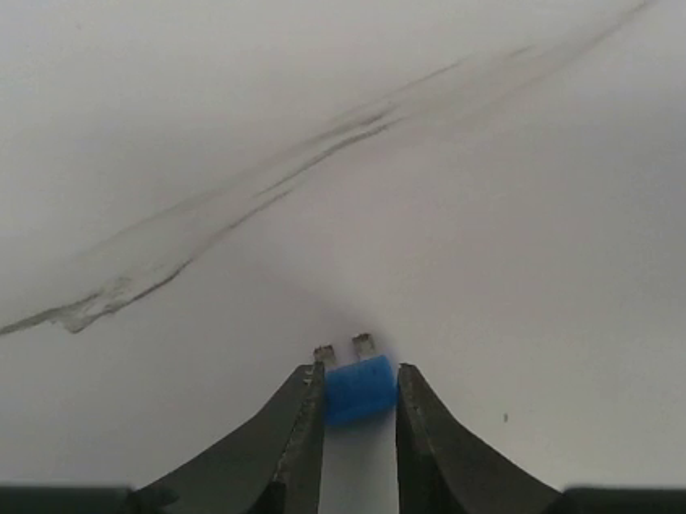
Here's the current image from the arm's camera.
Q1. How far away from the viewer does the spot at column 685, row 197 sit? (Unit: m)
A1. Looks like 0.170 metres.

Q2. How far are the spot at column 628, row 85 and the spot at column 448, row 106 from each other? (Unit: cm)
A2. It comes to 5.2 centimetres.

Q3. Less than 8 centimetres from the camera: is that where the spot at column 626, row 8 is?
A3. no

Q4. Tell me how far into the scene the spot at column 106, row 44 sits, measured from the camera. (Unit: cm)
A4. The spot at column 106, row 44 sits about 16.3 centimetres away.

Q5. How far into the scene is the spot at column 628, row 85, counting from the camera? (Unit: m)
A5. Looks like 0.175 metres.

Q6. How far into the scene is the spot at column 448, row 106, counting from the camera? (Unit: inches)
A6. 6.6 inches.

